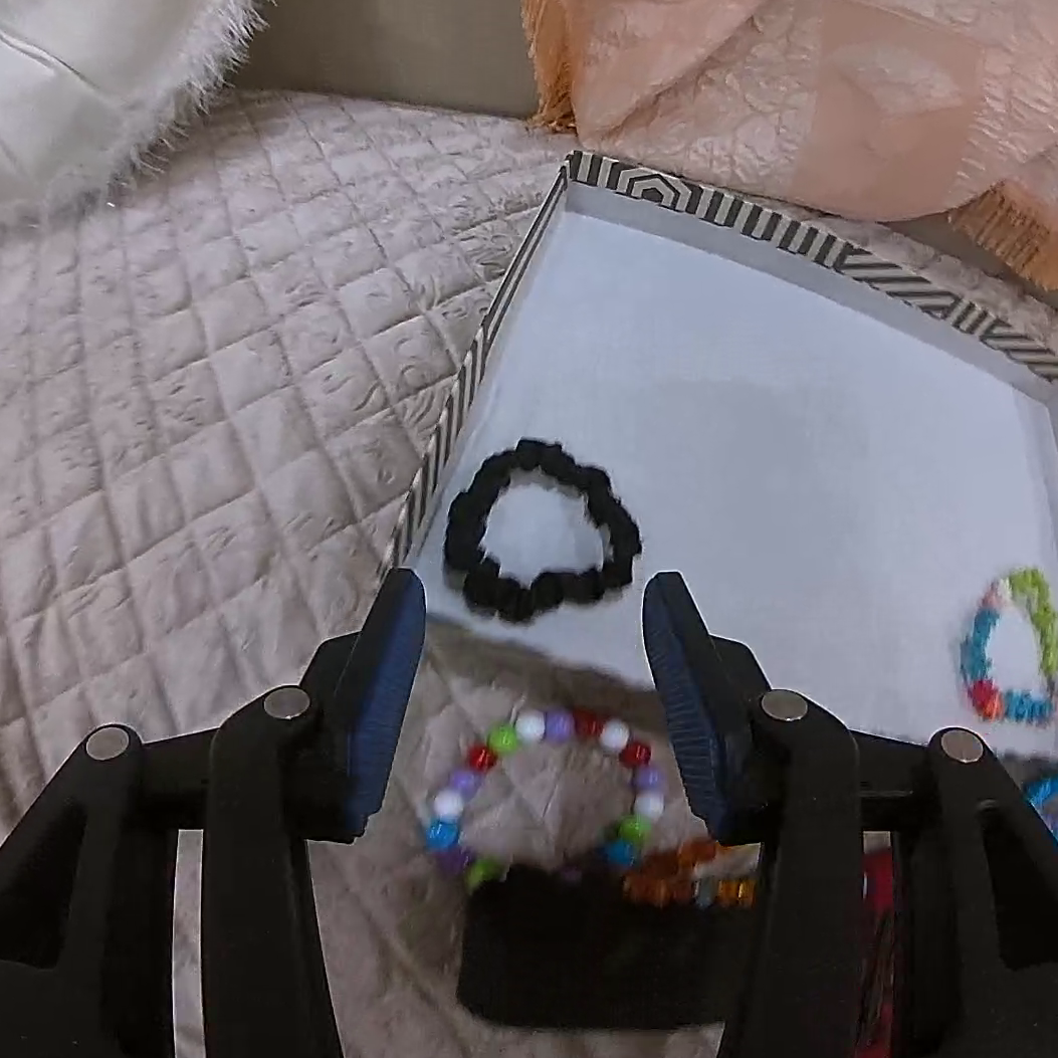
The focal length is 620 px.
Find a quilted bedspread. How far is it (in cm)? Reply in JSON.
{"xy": [112, 462], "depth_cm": 21.3}
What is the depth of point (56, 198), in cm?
26.1
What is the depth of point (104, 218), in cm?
28.0
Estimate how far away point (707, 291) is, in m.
0.28
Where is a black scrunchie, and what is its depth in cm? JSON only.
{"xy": [485, 590], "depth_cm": 19.3}
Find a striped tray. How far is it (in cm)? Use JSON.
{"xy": [708, 204], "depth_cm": 28.1}
